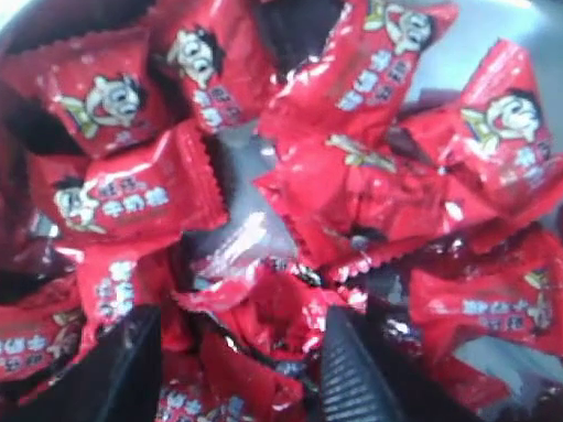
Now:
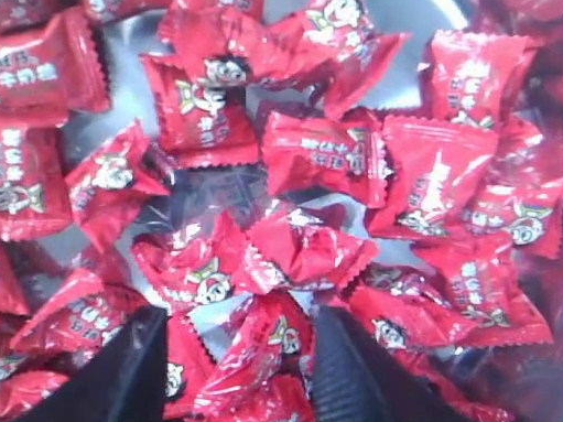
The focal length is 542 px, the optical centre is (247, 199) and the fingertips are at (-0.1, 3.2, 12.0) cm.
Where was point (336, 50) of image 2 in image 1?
[499, 169]
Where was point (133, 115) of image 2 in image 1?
[255, 227]
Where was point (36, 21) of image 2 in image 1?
[143, 139]
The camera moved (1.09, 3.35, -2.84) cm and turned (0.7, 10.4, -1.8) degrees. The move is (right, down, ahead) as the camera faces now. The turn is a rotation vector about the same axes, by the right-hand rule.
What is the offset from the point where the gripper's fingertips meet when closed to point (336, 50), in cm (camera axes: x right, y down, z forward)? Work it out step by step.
Match in image 1: (499, 169)
Lens distortion: small
Without the rotation = (499, 169) rotated by (-0.7, -10.4, 1.8) degrees = (388, 183)
Disparity in y = 183 − 50 = 133 px
Pixels from centre = 183 − 199 = -16 px
Depth = (focal length × move down − pixels from centre × move ahead) / disparity = (542 × 3.35 − (-16) × (-2.84)) / 133 = (1815.7 − 45.44) / 133 = 1770.26 / 133 = 13.3 cm
Right of the camera = (x − centre x) × depth / focal length = (336 − 247) × 13.3 / 542 = 2.2 cm
Down from the camera = (y − centre y) × depth / focal length = (50 − 199) × 13.3 / 542 = -3.7 cm
Offset = (right, down, depth) − fingertips = (2.2, -3.7, 13.3) − (-0.1, 3.2, 12.0) = (2.3, -6.9, 1.3) cm
Between the fingers? no
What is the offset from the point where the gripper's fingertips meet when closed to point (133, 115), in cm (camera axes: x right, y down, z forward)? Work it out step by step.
Match in image 1: (255, 227)
Lens distortion: small
Without the rotation = (255, 227) rotated by (-0.7, -10.4, 1.8) degrees = (155, 233)
Disparity in y = 233 − 115 = 118 px
Pixels from centre = 233 − 199 = 34 px
Depth = (focal length × move down − pixels from centre × move ahead) / disparity = (542 × 3.35 − 34 × (-2.84)) / 118 = (1815.7 − (-96.56)) / 118 = 1912.26 / 118 = 16.2 cm
Right of the camera = (x − centre x) × depth / focal length = (133 − 247) × 16.2 / 542 = -3.4 cm
Down from the camera = (y − centre y) × depth / focal length = (115 − 199) × 16.2 / 542 = -2.5 cm
Offset = (right, down, depth) − fingertips = (-3.4, -2.5, 16.2) − (-0.1, 3.2, 12.0) = (-3.3, -5.7, 4.2) cm
Between the fingers? no
